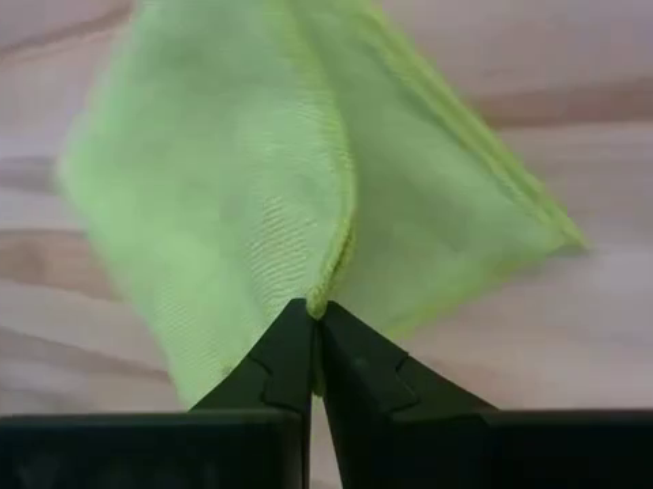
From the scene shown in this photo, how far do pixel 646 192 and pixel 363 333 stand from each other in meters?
0.098

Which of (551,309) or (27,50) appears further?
(27,50)

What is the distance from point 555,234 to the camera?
0.142m

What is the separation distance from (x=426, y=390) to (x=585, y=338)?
112 mm

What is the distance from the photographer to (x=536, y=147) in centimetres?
13.7

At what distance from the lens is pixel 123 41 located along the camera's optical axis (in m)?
0.178

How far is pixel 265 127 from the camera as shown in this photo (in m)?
0.158

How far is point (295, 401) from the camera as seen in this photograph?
61mm

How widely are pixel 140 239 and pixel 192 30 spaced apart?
0.098 m

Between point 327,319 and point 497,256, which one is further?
point 497,256

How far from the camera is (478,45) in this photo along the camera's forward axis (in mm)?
132

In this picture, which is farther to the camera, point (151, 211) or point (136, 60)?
point (151, 211)

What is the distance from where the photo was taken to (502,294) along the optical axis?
0.158 m

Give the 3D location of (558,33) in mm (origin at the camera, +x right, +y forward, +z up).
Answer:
(62, 124, 57)

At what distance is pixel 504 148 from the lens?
0.139m

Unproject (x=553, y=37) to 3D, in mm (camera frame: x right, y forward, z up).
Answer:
(61, 125, 56)
